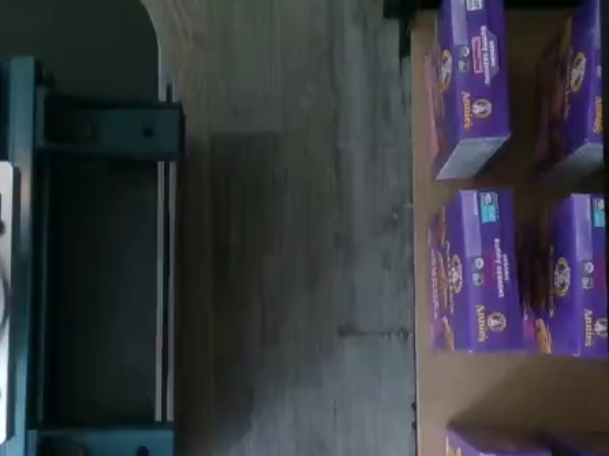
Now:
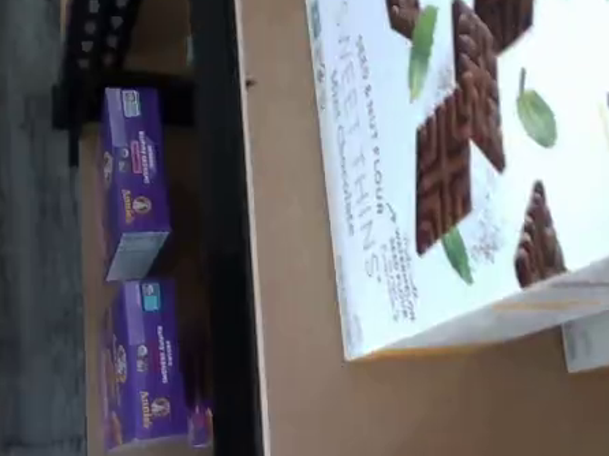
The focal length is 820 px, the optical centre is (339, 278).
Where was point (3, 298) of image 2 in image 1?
[338, 193]
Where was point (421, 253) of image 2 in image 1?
out of view
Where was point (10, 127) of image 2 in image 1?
[343, 19]
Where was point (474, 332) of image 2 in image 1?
out of view
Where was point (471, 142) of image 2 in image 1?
out of view
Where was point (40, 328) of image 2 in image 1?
[371, 223]
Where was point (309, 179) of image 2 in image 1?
out of view
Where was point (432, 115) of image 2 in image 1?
out of view
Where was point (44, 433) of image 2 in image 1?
[374, 324]
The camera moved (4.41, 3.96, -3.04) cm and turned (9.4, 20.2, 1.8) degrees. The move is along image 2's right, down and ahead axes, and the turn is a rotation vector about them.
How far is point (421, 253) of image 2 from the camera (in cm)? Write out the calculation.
Match in image 1: out of view, so can't triangulate
Depth ≈ 23.3 cm
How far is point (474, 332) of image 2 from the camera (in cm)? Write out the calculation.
Match in image 1: out of view, so can't triangulate
Depth ≈ 25.4 cm
